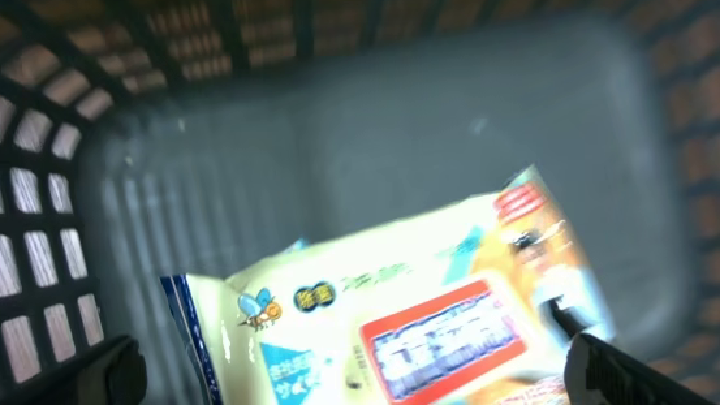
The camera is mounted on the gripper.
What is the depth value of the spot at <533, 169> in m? 0.274 m
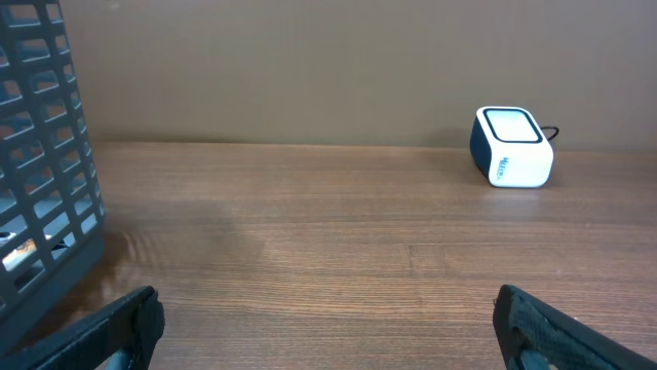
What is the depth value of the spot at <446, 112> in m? 0.602 m
